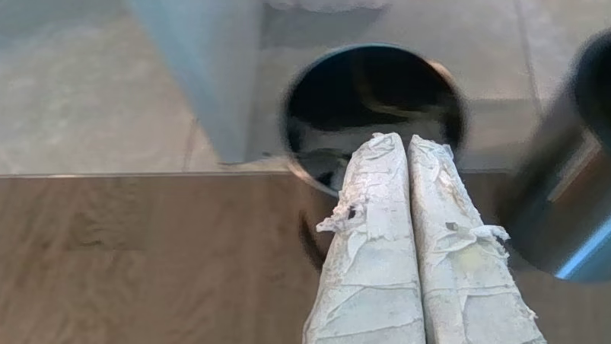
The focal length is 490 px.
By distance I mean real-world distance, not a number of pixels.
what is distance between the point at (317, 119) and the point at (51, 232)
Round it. Estimated: 0.51 m.
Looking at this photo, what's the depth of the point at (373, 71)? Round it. Around 0.58 m.
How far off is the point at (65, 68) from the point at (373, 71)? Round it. I get 0.69 m.
